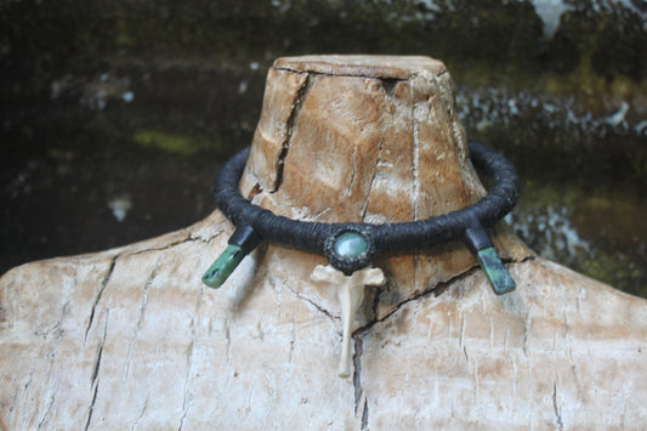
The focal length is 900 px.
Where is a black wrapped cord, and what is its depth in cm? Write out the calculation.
Position in the image: (374, 232)
Edges: (233, 222), (510, 210)
Apparent span = √((510 - 233)² + (222 - 210)²) = 277 px
Real span ≈ 12.4 cm
Depth = focal length · real span / apparent span = 900 · 12.4 / 277 = 40.3 cm
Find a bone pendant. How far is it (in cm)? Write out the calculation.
Position in the image: (348, 301)
Edges: (345, 376), (353, 272)
Apparent span = √((353 - 345)² + (376 - 272)²) = 104 px
Real span ≈ 4.5 cm
Depth = focal length · real span / apparent span = 900 · 4.5 / 104 = 38.9 cm
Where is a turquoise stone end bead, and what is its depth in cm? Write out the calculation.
Position in the image: (495, 271)
Edges: (482, 249), (508, 291)
Apparent span = √((508 - 482)² + (291 - 249)²) = 49 px
Real span ≈ 2.2 cm
Depth = focal length · real span / apparent span = 900 · 2.2 / 49 = 40.4 cm
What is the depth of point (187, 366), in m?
0.405
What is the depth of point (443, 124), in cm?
41.4
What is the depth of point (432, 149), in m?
0.411
